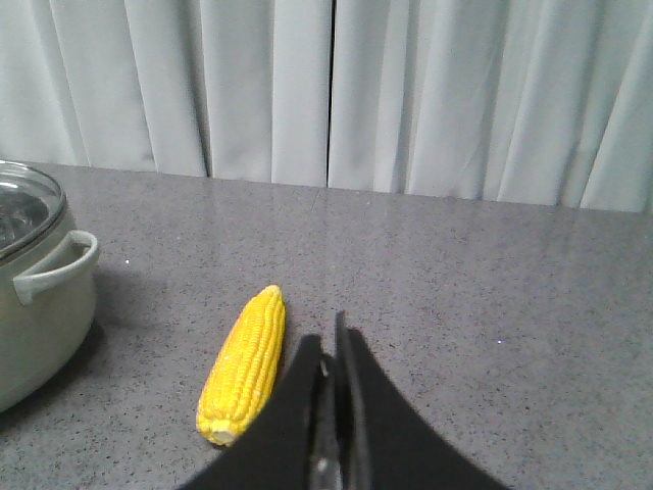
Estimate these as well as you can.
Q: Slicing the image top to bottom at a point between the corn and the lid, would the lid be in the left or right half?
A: left
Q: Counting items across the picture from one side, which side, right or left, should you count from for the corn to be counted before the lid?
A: right
